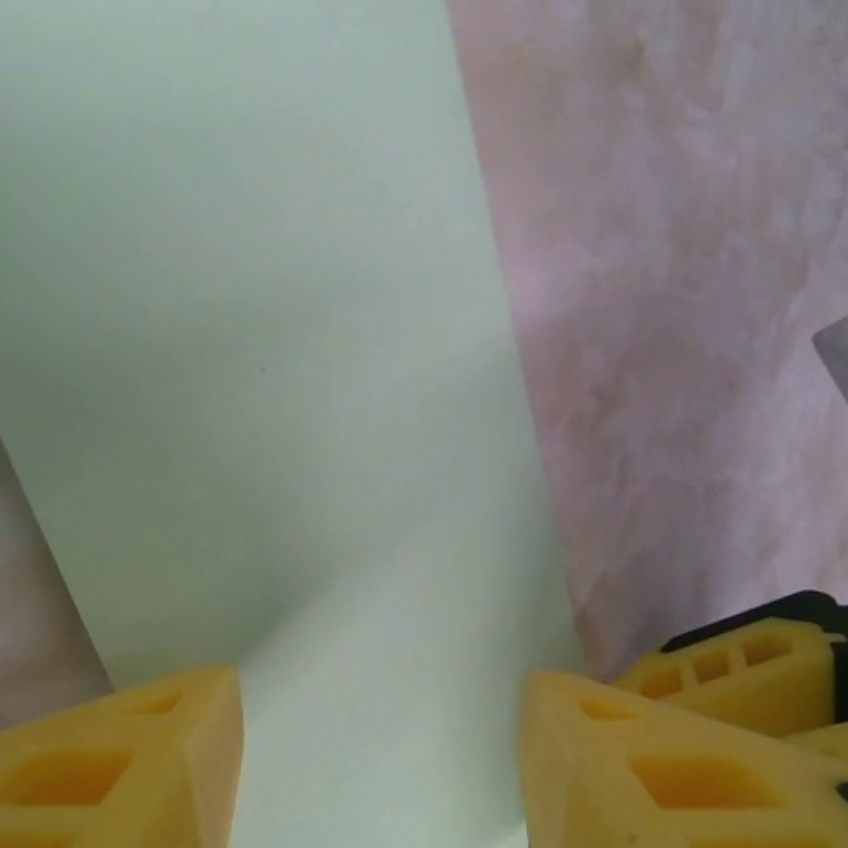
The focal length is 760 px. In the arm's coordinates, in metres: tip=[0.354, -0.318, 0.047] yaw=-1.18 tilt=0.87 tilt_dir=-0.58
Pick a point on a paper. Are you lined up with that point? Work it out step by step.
Paper: at (188, 192)
Going straight down, the gripper lands at: (254, 656)
Gap right in the picture ≈ -0.012 m
Gap up in the picture ≈ 0.067 m
Picture right, in the arm's axes = (cos(yaw), sin(yaw)) = (cos(-1.18), sin(-1.18)) = (0.381, -0.925)
Picture up, in the arm's axes = (-sin(yaw), cos(yaw)) = (0.925, 0.381)
Move = gap right · picture right + gap up · picture up = -0.012 · (0.381, -0.925) + 0.067 · (0.925, 0.381) = (0.057, 0.037) m
Goal = tip + move = (0.354, -0.318) + (0.057, 0.037) = (0.411, -0.281) m
Distance to move = √(0.057² + 0.037²) = 0.068 m
Lined up (within 0.02 m)? 0.068 ≥ 0.02, so no
